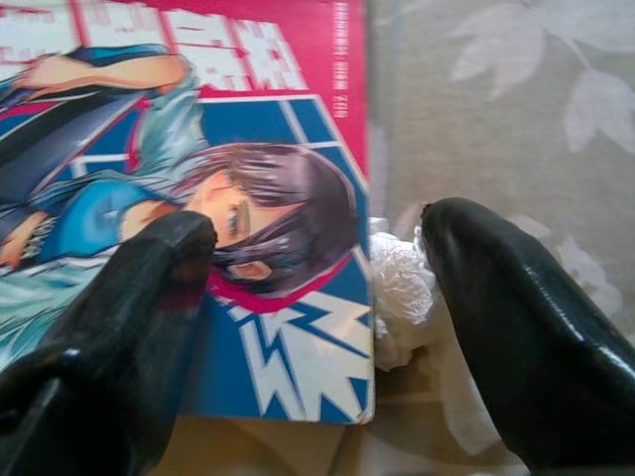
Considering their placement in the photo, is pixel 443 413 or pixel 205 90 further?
pixel 205 90

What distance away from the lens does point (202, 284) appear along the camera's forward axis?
0.307 ft

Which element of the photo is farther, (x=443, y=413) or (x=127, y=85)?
(x=127, y=85)

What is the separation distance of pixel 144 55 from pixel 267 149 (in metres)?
0.06

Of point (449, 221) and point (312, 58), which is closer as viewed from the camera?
point (449, 221)

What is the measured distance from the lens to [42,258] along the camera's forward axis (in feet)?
0.38

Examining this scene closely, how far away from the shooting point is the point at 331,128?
123mm

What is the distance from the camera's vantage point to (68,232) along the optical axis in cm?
11.8

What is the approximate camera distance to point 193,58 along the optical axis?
0.14 metres

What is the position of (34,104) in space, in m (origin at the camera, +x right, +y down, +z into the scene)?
(-0.097, -0.045, 0.137)

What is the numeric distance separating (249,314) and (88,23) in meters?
0.13

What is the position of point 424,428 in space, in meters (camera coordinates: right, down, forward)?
(0.029, 0.052, 0.107)

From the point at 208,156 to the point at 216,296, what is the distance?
0.04 meters

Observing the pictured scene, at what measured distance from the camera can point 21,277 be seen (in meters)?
0.11

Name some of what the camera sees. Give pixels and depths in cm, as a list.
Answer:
- comic book (197, 197): 11.9 cm

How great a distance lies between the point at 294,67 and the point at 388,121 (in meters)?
0.04

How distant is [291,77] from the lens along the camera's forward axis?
0.13 m

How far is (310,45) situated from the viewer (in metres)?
0.14
